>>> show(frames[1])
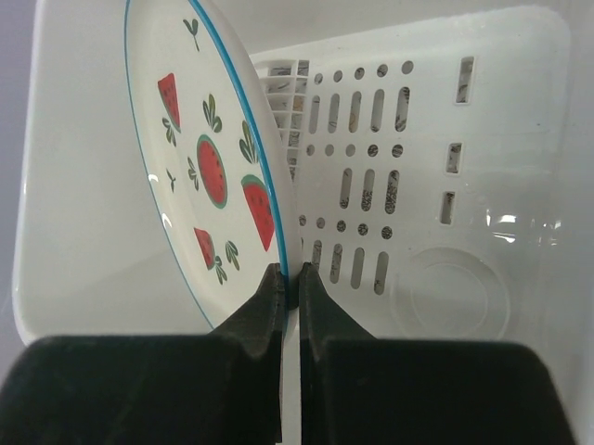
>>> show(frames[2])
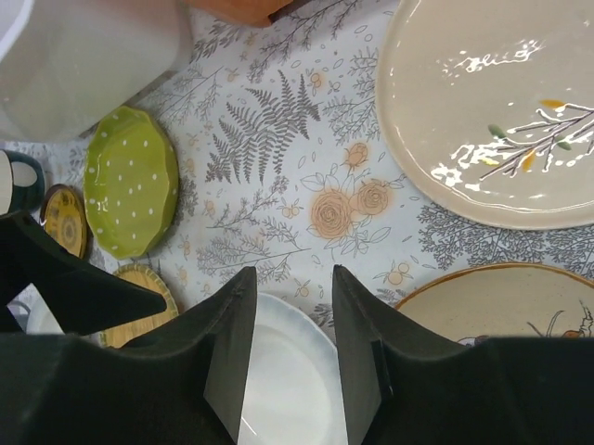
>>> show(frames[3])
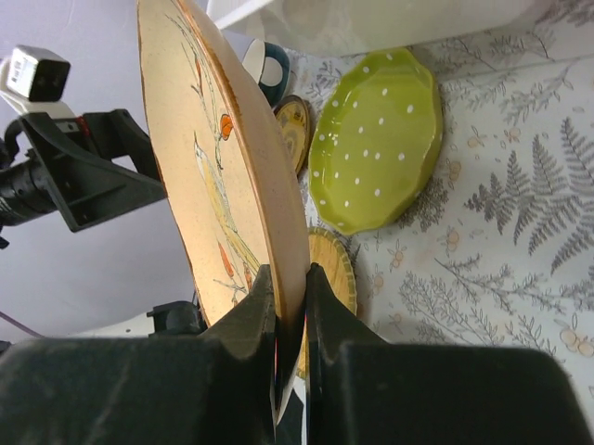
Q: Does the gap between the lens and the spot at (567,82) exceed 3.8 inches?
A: Yes.
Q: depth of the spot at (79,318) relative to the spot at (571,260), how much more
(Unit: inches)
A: 23.3 inches.
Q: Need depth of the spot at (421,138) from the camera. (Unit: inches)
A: 12.9 inches.
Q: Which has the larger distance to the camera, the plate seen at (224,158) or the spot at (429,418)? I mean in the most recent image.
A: The plate seen at (224,158).
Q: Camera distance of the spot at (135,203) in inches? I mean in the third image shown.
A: 12.2 inches.
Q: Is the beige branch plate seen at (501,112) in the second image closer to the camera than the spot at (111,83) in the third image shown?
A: Yes.
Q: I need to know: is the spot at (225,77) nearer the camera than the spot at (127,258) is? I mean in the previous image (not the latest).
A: Yes.
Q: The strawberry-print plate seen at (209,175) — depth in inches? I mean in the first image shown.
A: 8.0 inches.
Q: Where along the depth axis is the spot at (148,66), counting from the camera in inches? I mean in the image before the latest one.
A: 15.5 inches.
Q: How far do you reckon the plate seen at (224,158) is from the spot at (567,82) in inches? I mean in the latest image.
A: 9.2 inches.
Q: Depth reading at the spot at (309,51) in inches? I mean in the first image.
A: 11.4 inches.
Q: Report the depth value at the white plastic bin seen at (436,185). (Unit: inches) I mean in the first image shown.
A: 9.3 inches.
